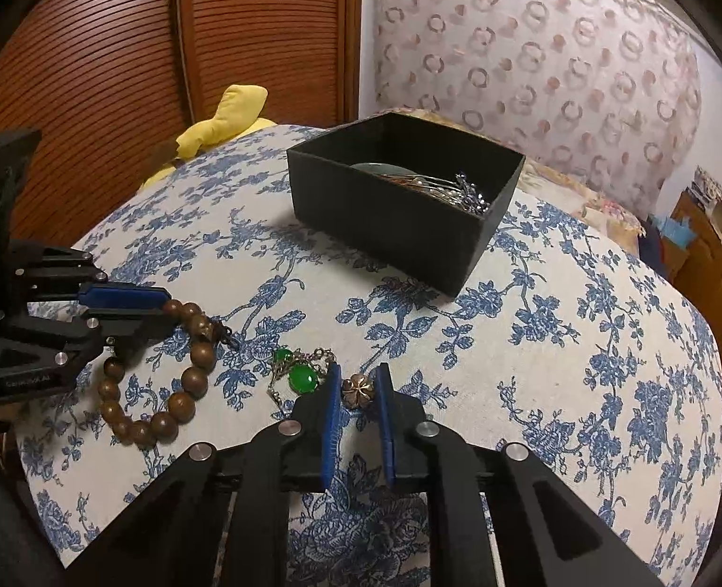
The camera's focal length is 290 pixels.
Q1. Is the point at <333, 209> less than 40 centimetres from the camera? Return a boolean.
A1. true

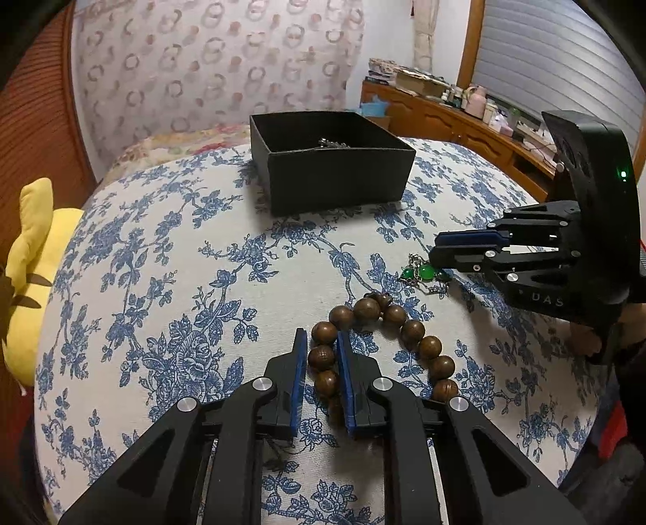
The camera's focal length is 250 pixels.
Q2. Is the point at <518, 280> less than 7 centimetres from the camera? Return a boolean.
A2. false

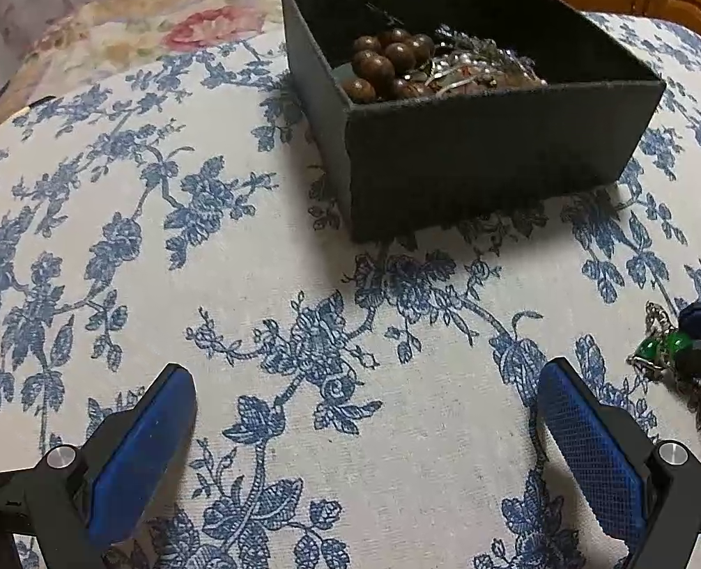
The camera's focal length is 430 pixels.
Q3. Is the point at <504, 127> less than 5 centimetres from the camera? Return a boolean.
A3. false

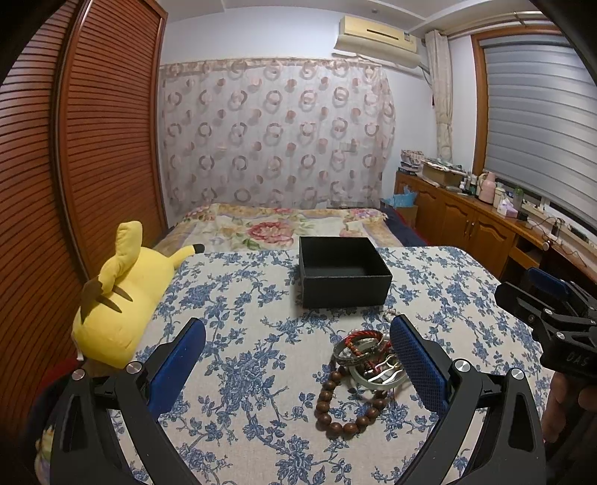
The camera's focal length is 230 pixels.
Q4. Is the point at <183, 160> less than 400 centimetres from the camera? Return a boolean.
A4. true

